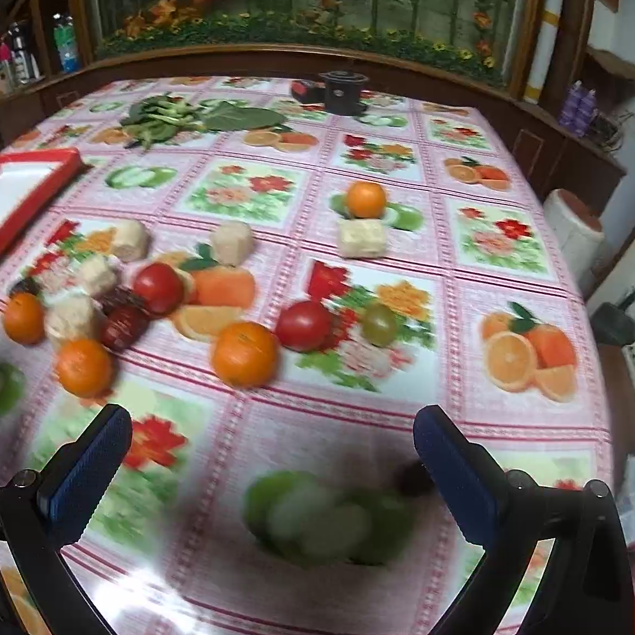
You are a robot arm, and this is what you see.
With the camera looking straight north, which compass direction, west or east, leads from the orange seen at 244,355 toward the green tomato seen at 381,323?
east
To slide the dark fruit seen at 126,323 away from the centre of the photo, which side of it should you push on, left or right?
right
